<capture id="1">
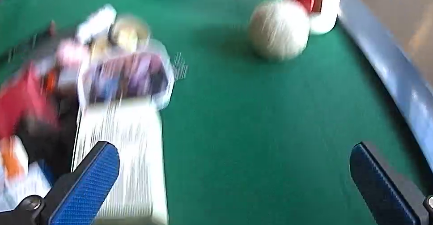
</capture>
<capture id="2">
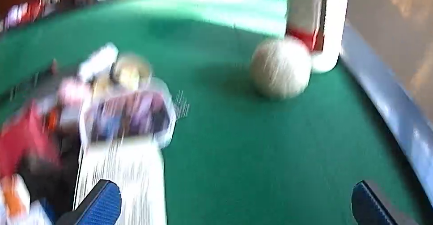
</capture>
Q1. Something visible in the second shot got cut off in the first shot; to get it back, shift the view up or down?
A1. Up

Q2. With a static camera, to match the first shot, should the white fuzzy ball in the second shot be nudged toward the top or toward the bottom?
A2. Toward the top

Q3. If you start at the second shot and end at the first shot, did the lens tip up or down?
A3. Down

